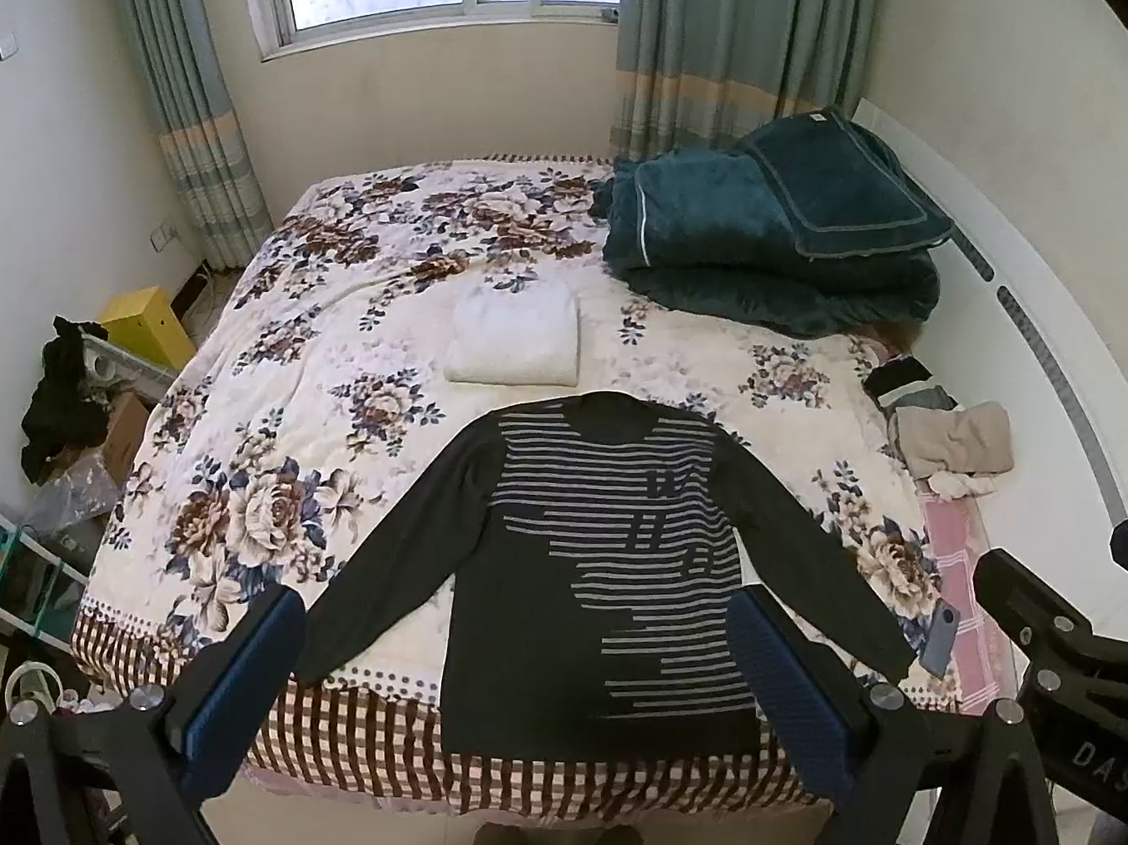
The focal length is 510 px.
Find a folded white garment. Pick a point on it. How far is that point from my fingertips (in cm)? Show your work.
Where the fingertips would meet: at (520, 572), depth: about 13.1 cm
Folded white garment: at (516, 338), depth: about 98.9 cm
Ahead = object depth - fingertip depth = 98.9 - 13.1 = 85.8 cm
Right of the fingertips: about -0.9 cm
Down from the fingertips: about -23.2 cm
Straight-line distance = sqrt(ahead^2 + right^2 + down^2) = sqrt(85.8^2 + (-0.9)^2 + (-23.2)^2) = 88.9 cm
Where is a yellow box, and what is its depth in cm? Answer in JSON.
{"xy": [148, 322], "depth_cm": 143.8}
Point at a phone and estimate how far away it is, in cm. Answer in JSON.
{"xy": [937, 637], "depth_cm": 64.9}
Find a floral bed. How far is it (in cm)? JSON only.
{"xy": [310, 405], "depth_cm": 96.4}
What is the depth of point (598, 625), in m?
0.707
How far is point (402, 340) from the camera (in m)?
1.061
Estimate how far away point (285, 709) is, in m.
0.614
